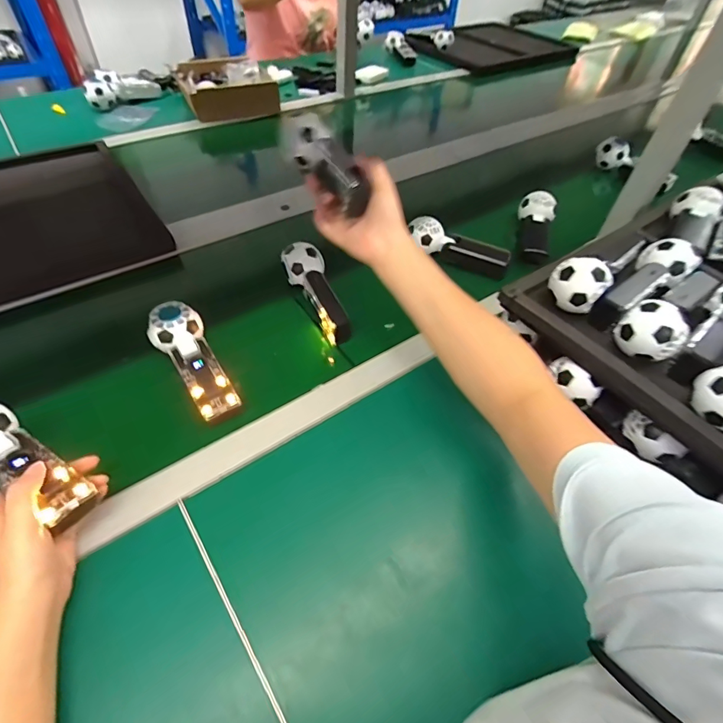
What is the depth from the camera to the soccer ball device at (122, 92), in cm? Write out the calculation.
Edge pixels: (83, 95), (162, 92)
Physical size across the view ≈ 19.2 cm
Apparent size = √((162 − 83)² + (95 − 92)²) = 79 px
Focal length ≈ 420 px
Distance from the camera = focal length × physical size ÷ apparent size = 420 × 19.2 ÷ 79 = 102.1 cm
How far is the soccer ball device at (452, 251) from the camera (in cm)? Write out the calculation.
Edge pixels: (408, 225), (507, 270)
Physical size across the view ≈ 17.3 cm
Apparent size = √((507 − 408)² + (270 − 225)²) = 109 px
Distance from the camera = focal length × physical size ÷ apparent size = 420 × 17.3 ÷ 109 = 66.7 cm
